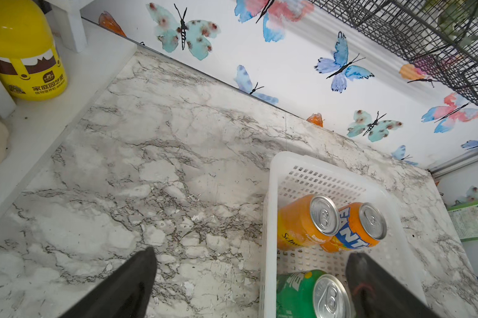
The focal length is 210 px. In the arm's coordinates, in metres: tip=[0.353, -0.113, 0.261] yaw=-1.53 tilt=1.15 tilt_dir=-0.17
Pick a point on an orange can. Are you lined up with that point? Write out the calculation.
Orange can: at (308, 219)
Spot straight below the gripper: (174, 291)
Offset right in the picture: about 0.142 m
Offset up in the picture: about 0.072 m
Picture right, in the arm's axes = (cos(yaw), sin(yaw)) = (cos(-1.53), sin(-1.53)) = (0.041, -0.999)
Picture up, in the arm's axes = (-sin(yaw), cos(yaw)) = (0.999, 0.041)
Move = offset right * picture right + offset up * picture up = 0.142 * (0.041, -0.999) + 0.072 * (0.999, 0.041) = (0.078, -0.139) m
New position = tip + move = (0.353, -0.113) + (0.078, -0.139) = (0.431, -0.252) m
Distance to move = sqrt(0.078^2 + (-0.139)^2) = 0.159 m
Lined up (within 0.02 m)? 0.159 >= 0.02, so no
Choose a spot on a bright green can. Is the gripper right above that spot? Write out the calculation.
Bright green can: at (312, 298)
Spot straight below the gripper: (174, 291)
Offset right in the picture: about 0.132 m
Offset up in the picture: about -0.010 m
Picture right, in the arm's axes = (cos(yaw), sin(yaw)) = (cos(-1.53), sin(-1.53)) = (0.041, -0.999)
Picture up, in the arm's axes = (-sin(yaw), cos(yaw)) = (0.999, 0.041)
Move = offset right * picture right + offset up * picture up = 0.132 * (0.041, -0.999) + (-0.010) * (0.999, 0.041) = (-0.005, -0.132) m
New position = tip + move = (0.353, -0.113) + (-0.005, -0.132) = (0.348, -0.245) m
Distance to move = sqrt((-0.005)^2 + (-0.132)^2) = 0.132 m
Lined up (within 0.02 m)? 0.132 >= 0.02, so no
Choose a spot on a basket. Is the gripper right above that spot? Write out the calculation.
Basket: at (302, 175)
Spot straight below the gripper: (174, 291)
Offset right in the picture: about 0.173 m
Offset up in the picture: about 0.157 m
Picture right, in the arm's axes = (cos(yaw), sin(yaw)) = (cos(-1.53), sin(-1.53)) = (0.041, -0.999)
Picture up, in the arm's axes = (-sin(yaw), cos(yaw)) = (0.999, 0.041)
Move = offset right * picture right + offset up * picture up = 0.173 * (0.041, -0.999) + 0.157 * (0.999, 0.041) = (0.164, -0.166) m
New position = tip + move = (0.353, -0.113) + (0.164, -0.166) = (0.517, -0.279) m
Distance to move = sqrt(0.164^2 + (-0.166)^2) = 0.233 m
Lined up (within 0.02 m)? 0.233 >= 0.02, so no
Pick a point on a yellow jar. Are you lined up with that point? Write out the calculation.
Yellow jar: at (4, 22)
Spot straight below the gripper: (174, 291)
Offset right in the picture: about -0.245 m
Offset up in the picture: about 0.221 m
Picture right, in the arm's axes = (cos(yaw), sin(yaw)) = (cos(-1.53), sin(-1.53)) = (0.041, -0.999)
Picture up, in the arm's axes = (-sin(yaw), cos(yaw)) = (0.999, 0.041)
Move = offset right * picture right + offset up * picture up = -0.245 * (0.041, -0.999) + 0.221 * (0.999, 0.041) = (0.211, 0.254) m
New position = tip + move = (0.353, -0.113) + (0.211, 0.254) = (0.564, 0.141) m
Distance to move = sqrt(0.211^2 + 0.254^2) = 0.330 m
Lined up (within 0.02 m)? 0.330 >= 0.02, so no
